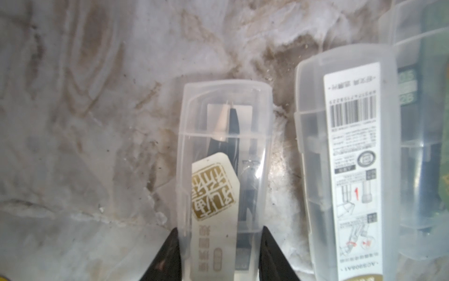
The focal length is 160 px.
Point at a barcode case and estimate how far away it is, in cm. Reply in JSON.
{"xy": [349, 170], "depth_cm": 7.8}
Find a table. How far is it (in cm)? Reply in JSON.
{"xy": [72, 146], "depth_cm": 8.7}
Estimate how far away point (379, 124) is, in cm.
7.6
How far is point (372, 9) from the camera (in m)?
0.079
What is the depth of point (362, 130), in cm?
7.5
